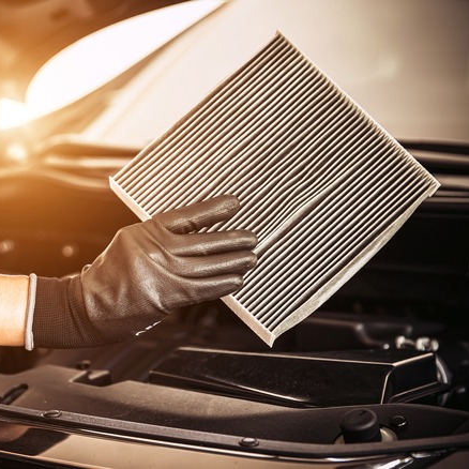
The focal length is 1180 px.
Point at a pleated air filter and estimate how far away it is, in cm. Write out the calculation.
Position in the image: (283, 181)
Edges: (180, 120), (382, 242)
Span in pixels = sqrt((382 - 180)**2 + (242 - 120)**2) = 236 px
Real span ~ 21.5 cm
Depth = focal length * real span / span in pixels = 1180 * 21.5 / 236 = 107.5 cm
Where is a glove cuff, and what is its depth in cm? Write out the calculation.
Position in the image: (61, 316)
Edges: (41, 277), (77, 347)
Span in pixels = sqrt((77 - 41)**2 + (347 - 277)**2) = 79 px
Real span ~ 7.1 cm
Depth = focal length * real span / span in pixels = 1180 * 7.1 / 79 = 106.1 cm
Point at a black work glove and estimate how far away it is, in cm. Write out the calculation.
Position in the image: (144, 277)
Edges: (26, 335), (246, 230)
Span in pixels = sqrt((246 - 26)**2 + (335 - 230)**2) = 244 px
Real span ~ 21.3 cm
Depth = focal length * real span / span in pixels = 1180 * 21.3 / 244 = 103.0 cm
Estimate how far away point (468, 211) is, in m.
1.23
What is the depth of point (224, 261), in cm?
101.2
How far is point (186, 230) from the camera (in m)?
1.03
